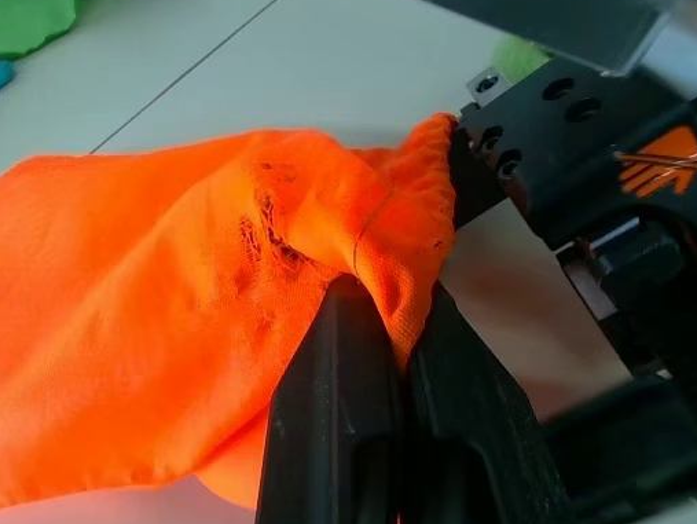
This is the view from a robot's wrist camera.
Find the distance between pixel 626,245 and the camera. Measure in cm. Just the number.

8.9

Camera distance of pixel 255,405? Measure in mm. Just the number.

114

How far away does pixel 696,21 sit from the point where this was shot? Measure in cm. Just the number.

7.2

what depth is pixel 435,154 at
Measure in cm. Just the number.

10.5

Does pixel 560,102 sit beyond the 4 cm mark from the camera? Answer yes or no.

yes

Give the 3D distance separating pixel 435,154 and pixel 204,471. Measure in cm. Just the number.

9.0

